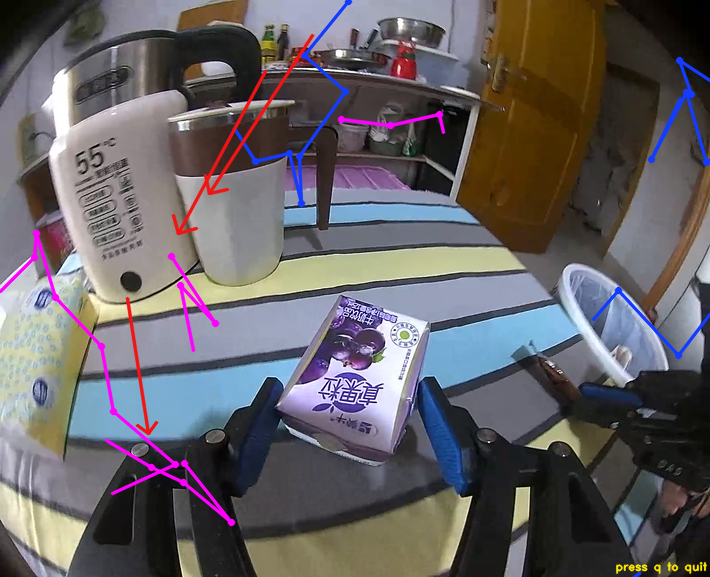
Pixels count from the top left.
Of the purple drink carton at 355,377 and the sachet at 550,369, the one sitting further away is the sachet.
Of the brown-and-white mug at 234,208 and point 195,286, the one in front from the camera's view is the brown-and-white mug at 234,208.
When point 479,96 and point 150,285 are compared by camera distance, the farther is point 479,96.
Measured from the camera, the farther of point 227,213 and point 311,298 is point 311,298.
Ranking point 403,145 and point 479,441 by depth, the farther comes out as point 403,145.
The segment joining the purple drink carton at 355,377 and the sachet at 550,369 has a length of 0.155 m.
